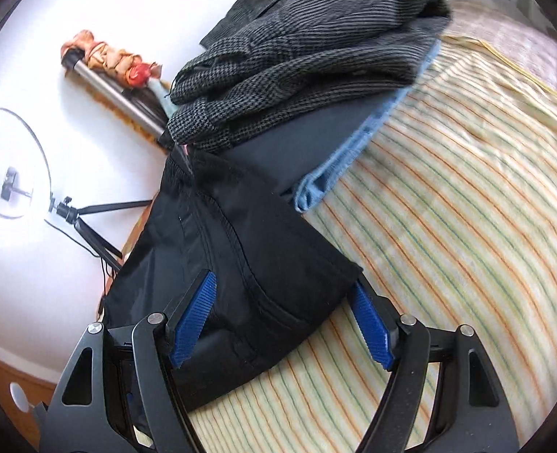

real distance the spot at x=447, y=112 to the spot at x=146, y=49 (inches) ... 16.2
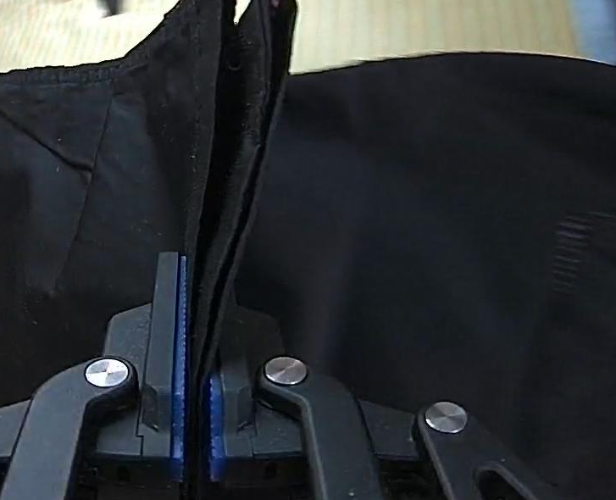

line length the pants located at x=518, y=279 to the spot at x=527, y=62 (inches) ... 3.4
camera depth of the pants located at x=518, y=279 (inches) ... 7.2
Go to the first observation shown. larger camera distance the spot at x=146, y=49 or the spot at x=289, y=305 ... spot at x=146, y=49
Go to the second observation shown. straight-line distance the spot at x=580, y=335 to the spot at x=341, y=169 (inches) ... 4.6
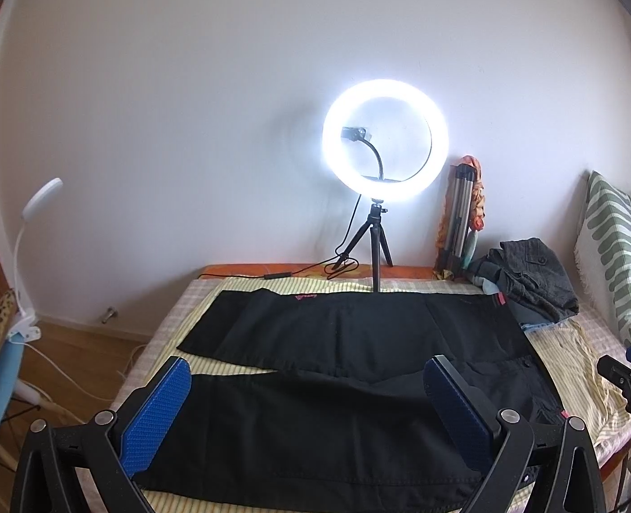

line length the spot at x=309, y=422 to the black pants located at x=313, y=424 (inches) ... 0.2
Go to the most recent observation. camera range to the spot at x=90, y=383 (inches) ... 26.0
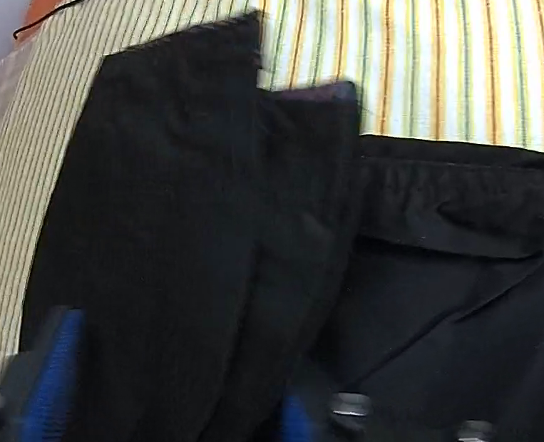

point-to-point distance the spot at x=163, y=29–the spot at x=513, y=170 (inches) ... 6.8
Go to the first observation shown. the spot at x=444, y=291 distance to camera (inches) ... 3.2
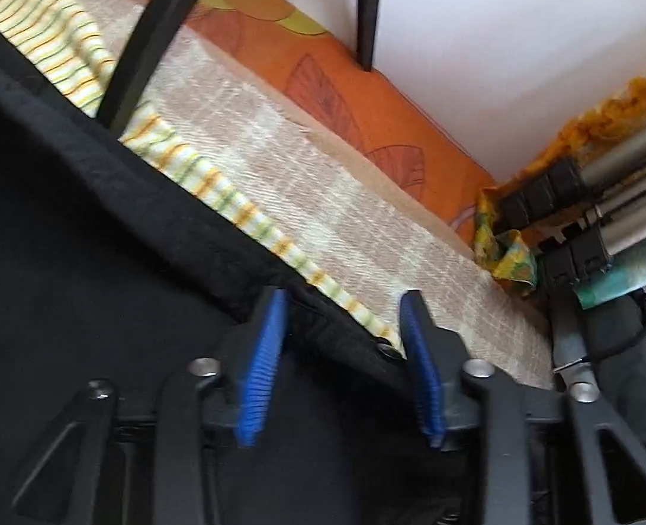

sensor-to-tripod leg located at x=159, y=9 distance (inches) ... 3.7
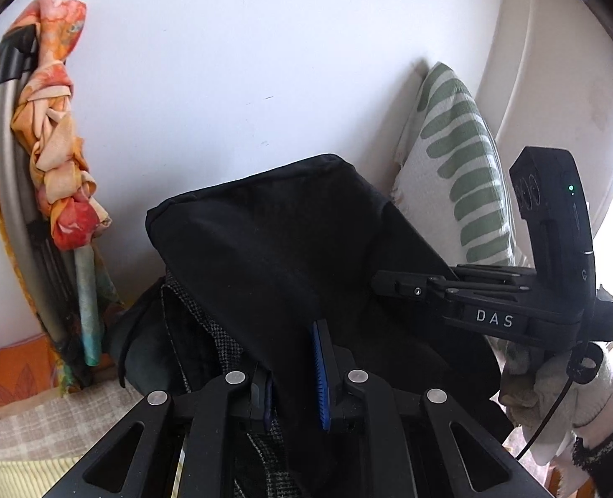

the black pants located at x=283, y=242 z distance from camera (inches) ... 6.9
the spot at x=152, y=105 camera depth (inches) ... 6.5
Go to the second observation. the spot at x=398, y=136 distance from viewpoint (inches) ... 8.2
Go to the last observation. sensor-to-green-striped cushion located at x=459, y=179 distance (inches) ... 15.7
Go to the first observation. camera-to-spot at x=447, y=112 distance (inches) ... 4.1
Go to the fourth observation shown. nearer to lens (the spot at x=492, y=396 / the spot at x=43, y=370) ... spot at x=43, y=370
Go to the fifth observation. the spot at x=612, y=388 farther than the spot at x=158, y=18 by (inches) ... 2.2
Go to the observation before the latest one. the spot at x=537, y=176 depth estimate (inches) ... 7.6
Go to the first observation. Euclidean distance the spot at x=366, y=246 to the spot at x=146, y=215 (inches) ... 16.8
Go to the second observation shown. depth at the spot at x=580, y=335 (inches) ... 6.6
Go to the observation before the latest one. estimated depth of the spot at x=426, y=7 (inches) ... 6.6
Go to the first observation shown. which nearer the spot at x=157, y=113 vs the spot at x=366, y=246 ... spot at x=366, y=246
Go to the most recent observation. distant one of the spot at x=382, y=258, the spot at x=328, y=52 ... spot at x=328, y=52
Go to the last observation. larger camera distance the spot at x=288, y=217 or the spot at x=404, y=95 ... spot at x=404, y=95
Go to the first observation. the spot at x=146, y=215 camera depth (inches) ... 15.8
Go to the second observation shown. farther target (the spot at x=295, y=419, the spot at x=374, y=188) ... spot at x=374, y=188
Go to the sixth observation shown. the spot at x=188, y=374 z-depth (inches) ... 5.5
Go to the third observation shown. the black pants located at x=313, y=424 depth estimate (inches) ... 12.2
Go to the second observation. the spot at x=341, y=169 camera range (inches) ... 8.4
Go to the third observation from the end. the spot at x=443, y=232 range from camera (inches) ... 4.8
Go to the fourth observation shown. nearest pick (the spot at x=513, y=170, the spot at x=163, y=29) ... spot at x=513, y=170
